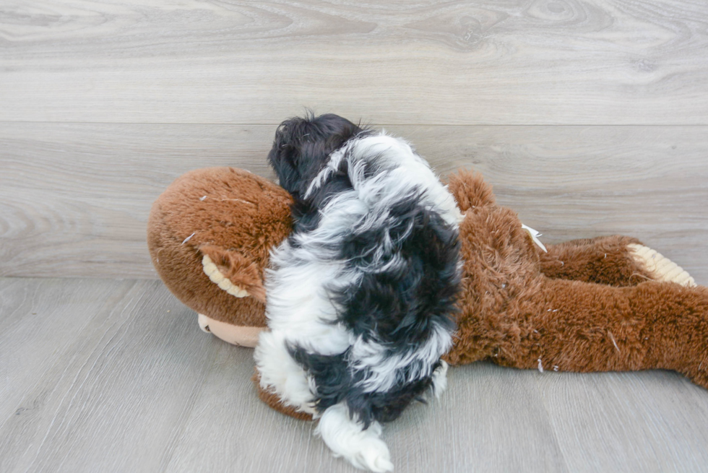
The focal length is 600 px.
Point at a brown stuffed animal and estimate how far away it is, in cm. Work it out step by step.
Position in the image: (495, 284)
Edges: (148, 232), (707, 323)
Size in pixels = sqrt((707 - 148)^2 + (323 - 232)^2) = 566 px
Actual size ≈ 50.0 cm
Depth = focal length * actual size / size in pixels = 600 * 50.0 / 566 = 53.0 cm
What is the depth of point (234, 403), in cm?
52.1
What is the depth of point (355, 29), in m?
0.59
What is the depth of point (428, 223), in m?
0.48
